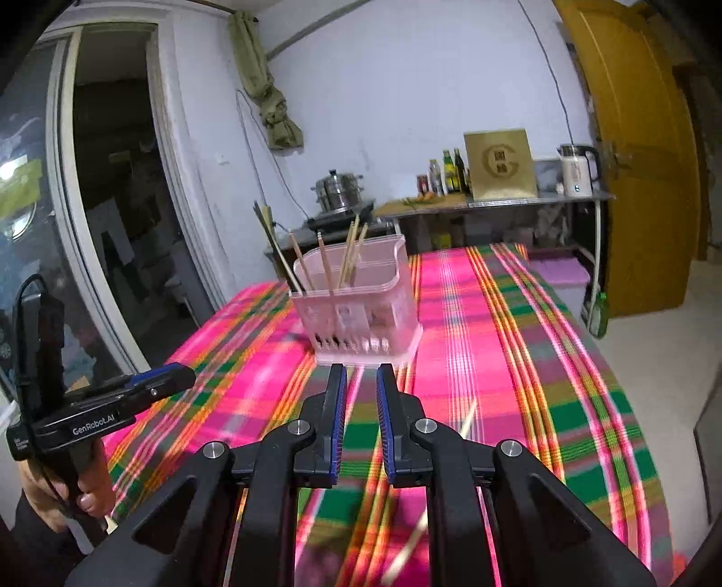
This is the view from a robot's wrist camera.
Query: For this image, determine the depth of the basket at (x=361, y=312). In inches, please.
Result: 12.6 in
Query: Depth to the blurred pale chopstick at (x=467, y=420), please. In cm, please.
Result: 23.6 cm
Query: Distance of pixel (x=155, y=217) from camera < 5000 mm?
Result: Yes
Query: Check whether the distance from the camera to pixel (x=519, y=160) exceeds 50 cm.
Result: Yes
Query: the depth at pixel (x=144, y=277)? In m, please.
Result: 2.363 m
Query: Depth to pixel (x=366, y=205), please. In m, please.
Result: 1.388 m
